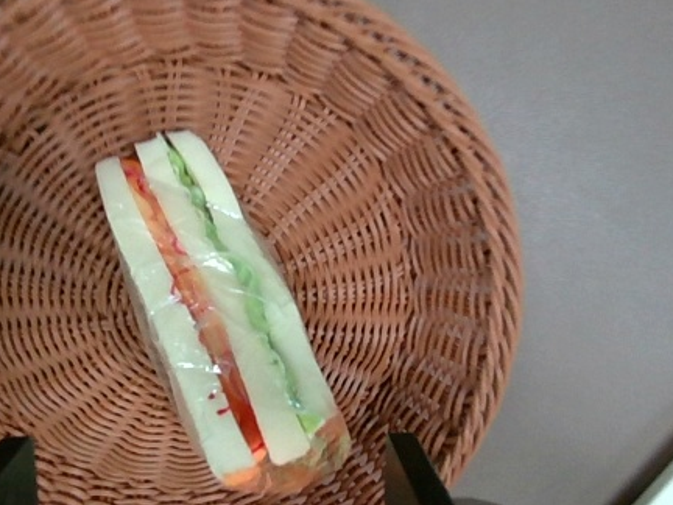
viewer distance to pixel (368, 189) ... 11.3 inches.
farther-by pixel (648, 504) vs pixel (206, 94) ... 3.9 inches.
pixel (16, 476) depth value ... 5.1 inches.
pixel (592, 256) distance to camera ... 12.9 inches.
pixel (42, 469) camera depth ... 11.4 inches.
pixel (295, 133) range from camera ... 10.8 inches.
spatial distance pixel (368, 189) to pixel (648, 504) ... 9.9 inches.
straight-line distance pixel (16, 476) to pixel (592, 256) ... 11.4 inches.
